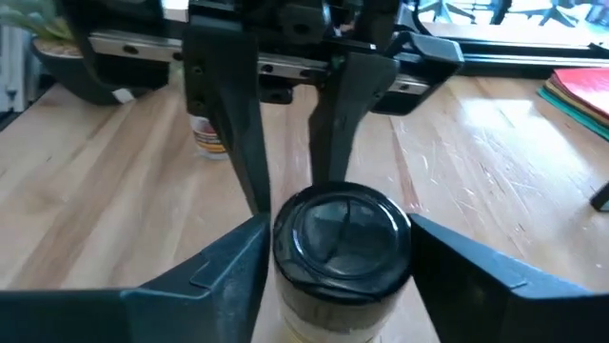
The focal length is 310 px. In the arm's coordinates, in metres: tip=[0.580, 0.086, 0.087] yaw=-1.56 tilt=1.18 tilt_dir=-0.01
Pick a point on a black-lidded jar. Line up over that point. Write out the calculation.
Black-lidded jar: at (342, 250)
Going straight down, the gripper lands at: (340, 226)
Gap right in the picture ≈ -0.002 m
Gap up in the picture ≈ -0.016 m
Picture right, in the arm's axes = (cos(yaw), sin(yaw)) = (cos(-1.56), sin(-1.56)) = (0.011, -1.000)
Picture up, in the arm's axes = (-sin(yaw), cos(yaw)) = (1.000, 0.011)
Move = gap right * picture right + gap up * picture up = -0.002 * (0.011, -1.000) + (-0.016) * (1.000, 0.011) = (-0.016, 0.002) m
Target = tip + move = (0.580, 0.086) + (-0.016, 0.002) = (0.564, 0.088) m
Length of the move = sqrt((-0.016)^2 + 0.002^2) = 0.016 m
Lined up before the move (within 0.02 m)? 0.016 < 0.02, so yes
